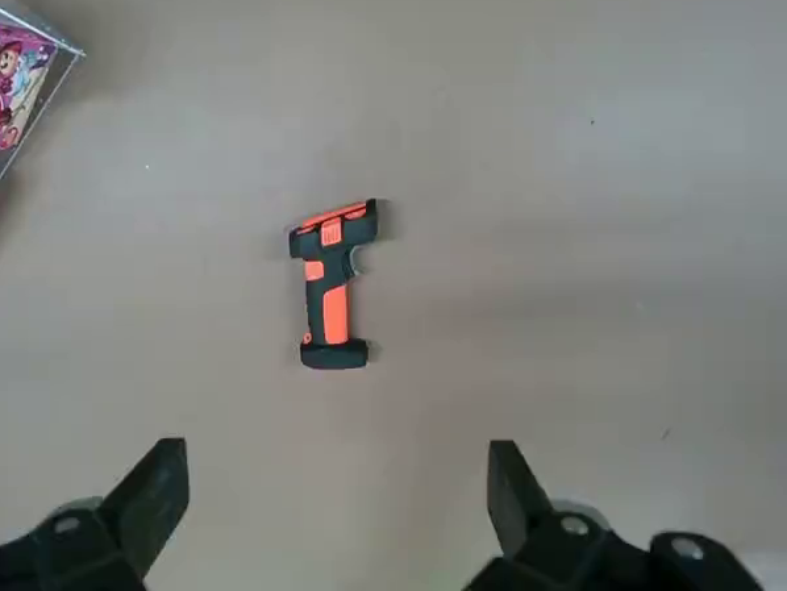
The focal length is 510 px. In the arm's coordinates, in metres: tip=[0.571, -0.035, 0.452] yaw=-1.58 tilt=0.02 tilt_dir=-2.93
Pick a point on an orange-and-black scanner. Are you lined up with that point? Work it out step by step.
Orange-and-black scanner: pixel (327, 238)
Going straight down, the gripper lands at: (365, 267)
Error right in the picture: about -0.040 m
Error up in the picture: about 0.039 m
Picture right, in the arm's axes = (cos(yaw), sin(yaw)) = (cos(-1.58), sin(-1.58)) = (-0.009, -1.000)
Picture up, in the arm's axes = (-sin(yaw), cos(yaw)) = (1.000, -0.009)
Move = error right * picture right + error up * picture up = -0.040 * (-0.009, -1.000) + 0.039 * (1.000, -0.009) = (0.039, 0.040) m
Target = tip + move = (0.571, -0.035) + (0.039, 0.040) = (0.610, 0.005) m
Distance to move = sqrt(0.039^2 + 0.040^2) = 0.056 m
Lined up (within 0.02 m)? 0.056 >= 0.02, so no
